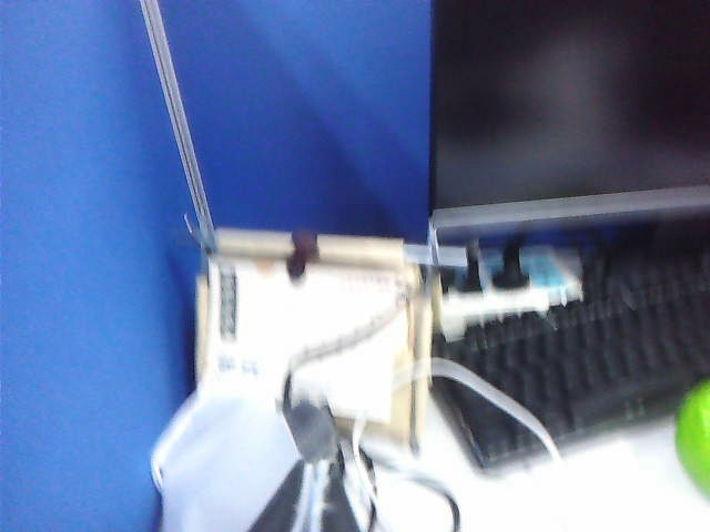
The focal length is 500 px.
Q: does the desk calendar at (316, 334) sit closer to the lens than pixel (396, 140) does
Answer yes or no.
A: yes
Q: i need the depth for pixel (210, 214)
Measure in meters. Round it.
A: about 0.58 meters
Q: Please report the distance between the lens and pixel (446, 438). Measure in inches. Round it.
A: about 16 inches
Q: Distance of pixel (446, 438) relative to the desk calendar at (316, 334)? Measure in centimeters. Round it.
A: about 14 centimeters
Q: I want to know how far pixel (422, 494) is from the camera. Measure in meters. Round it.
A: about 0.37 meters
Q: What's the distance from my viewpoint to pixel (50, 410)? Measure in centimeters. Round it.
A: about 26 centimeters
